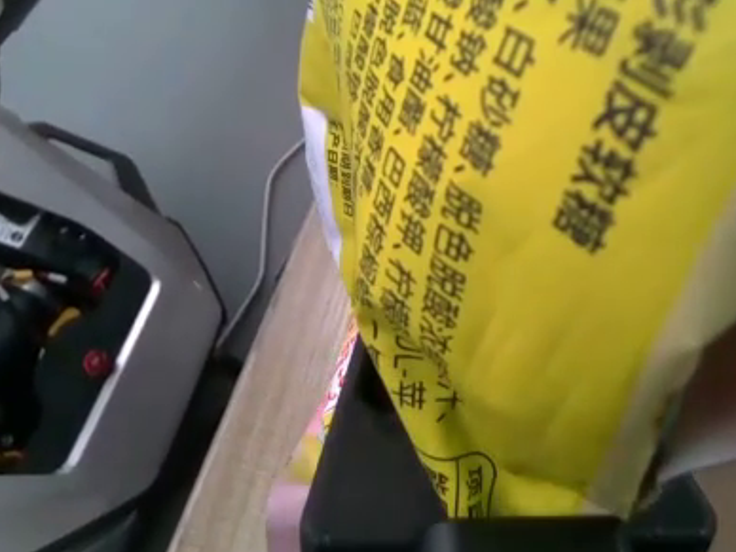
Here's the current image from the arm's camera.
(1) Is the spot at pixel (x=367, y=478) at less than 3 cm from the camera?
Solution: nope
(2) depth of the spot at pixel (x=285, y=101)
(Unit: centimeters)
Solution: 133.2 cm
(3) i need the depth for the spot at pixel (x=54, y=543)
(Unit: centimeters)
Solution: 84.9 cm
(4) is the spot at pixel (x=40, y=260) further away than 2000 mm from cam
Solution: nope
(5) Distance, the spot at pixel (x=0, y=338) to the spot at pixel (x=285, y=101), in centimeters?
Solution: 72.4 cm
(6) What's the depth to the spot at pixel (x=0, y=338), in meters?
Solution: 0.880 m
